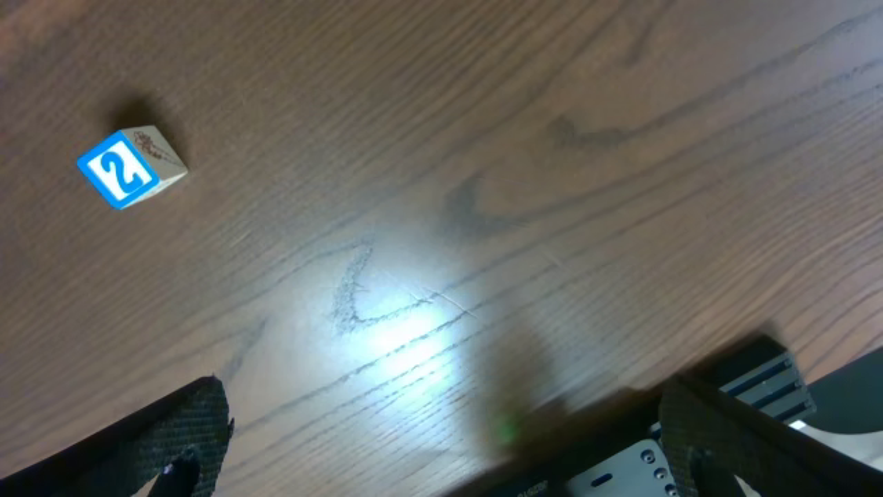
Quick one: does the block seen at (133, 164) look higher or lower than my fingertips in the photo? higher
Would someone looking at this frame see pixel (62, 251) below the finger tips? no
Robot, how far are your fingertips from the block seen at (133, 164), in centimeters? 20.6 cm
